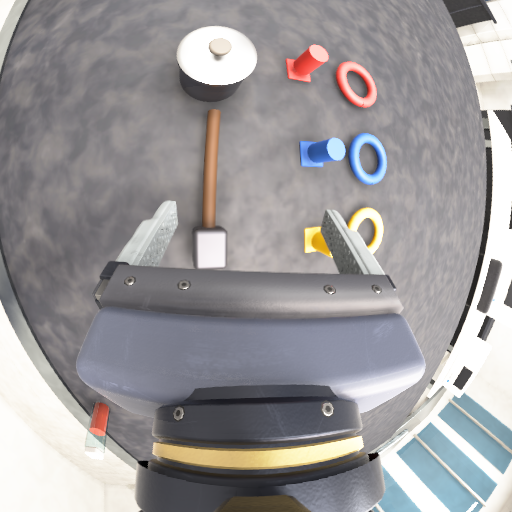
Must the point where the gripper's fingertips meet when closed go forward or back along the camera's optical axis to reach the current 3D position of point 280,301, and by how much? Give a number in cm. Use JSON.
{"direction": "back", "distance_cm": 9.2}

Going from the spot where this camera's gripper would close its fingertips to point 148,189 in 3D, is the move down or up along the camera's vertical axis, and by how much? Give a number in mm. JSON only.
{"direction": "up", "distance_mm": 70}

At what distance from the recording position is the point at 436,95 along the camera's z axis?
0.422 m

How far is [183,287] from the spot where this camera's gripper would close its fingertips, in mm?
102

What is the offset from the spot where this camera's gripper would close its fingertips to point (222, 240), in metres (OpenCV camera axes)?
(-0.043, 0.009, 0.143)

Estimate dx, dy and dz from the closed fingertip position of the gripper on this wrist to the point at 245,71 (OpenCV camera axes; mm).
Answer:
(-10, -210, 56)

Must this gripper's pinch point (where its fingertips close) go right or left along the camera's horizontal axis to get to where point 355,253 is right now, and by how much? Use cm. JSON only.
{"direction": "right", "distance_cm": 6.0}

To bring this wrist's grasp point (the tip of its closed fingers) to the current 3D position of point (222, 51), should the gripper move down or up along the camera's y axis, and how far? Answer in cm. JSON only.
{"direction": "up", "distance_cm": 21.9}

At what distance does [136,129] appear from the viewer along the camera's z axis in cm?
26.2

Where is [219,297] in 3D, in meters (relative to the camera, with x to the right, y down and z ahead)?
(-0.012, 0.013, 0.068)

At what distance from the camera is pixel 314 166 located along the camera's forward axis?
363 millimetres

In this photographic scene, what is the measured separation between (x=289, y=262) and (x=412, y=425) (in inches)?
152.90

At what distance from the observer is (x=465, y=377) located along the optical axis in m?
1.388

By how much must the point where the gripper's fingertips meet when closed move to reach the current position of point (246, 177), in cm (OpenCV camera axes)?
(-1.1, -9.5, 17.7)

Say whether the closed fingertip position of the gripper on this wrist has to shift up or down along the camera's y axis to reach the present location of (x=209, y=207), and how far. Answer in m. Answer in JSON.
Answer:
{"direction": "up", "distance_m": 0.040}

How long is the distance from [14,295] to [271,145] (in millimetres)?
564

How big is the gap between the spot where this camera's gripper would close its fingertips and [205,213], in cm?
16.8

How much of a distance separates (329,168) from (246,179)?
164mm

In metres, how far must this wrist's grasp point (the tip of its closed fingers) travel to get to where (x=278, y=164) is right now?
0.227

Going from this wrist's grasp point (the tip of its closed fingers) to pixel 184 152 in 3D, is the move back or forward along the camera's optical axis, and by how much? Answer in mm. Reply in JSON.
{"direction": "forward", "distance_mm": 136}
